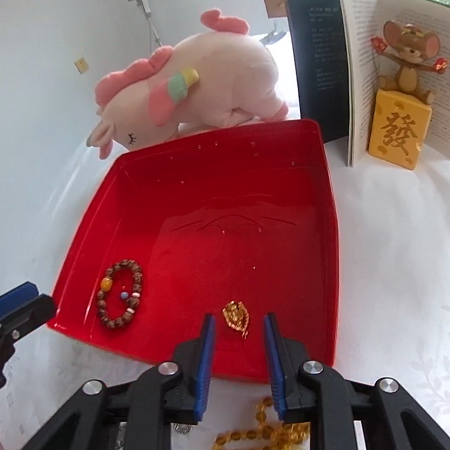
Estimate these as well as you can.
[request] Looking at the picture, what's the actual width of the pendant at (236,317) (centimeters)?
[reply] 2.1 cm
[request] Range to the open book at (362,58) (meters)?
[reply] 0.163 m
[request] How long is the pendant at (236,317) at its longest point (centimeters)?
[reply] 3.4 cm
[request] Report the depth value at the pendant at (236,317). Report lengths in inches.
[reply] 8.2 in
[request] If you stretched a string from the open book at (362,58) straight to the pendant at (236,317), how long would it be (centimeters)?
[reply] 27.3 cm
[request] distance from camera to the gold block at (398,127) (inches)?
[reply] 8.4 in
